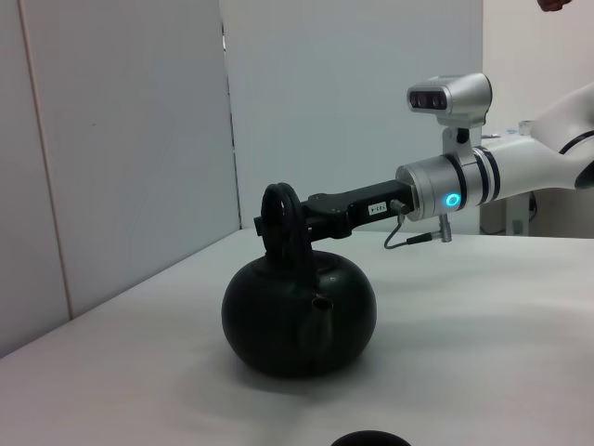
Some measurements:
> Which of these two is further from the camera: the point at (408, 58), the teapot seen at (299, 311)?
The point at (408, 58) is further away.
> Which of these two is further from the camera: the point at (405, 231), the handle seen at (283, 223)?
The point at (405, 231) is further away.
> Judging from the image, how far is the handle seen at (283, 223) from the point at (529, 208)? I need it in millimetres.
1579 millimetres
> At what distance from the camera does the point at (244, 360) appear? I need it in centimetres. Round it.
The camera is 47 centimetres from the point at (244, 360).
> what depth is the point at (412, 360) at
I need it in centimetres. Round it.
That's 48 centimetres.
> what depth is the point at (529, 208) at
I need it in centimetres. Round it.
Close to 183 centimetres.
